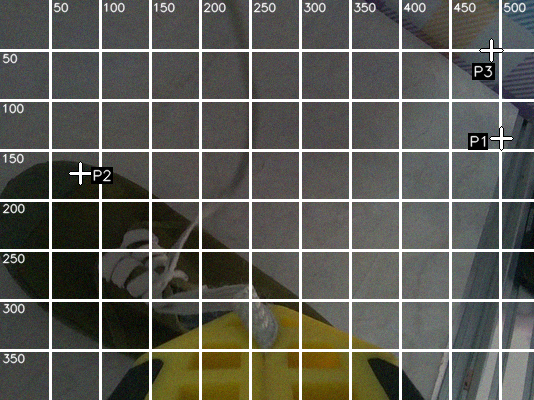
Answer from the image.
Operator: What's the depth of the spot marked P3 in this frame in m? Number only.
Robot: 0.583
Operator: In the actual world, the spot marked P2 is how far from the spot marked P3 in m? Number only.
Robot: 0.693
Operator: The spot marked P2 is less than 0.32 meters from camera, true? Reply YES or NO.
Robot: YES
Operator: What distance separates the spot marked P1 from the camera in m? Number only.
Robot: 0.490
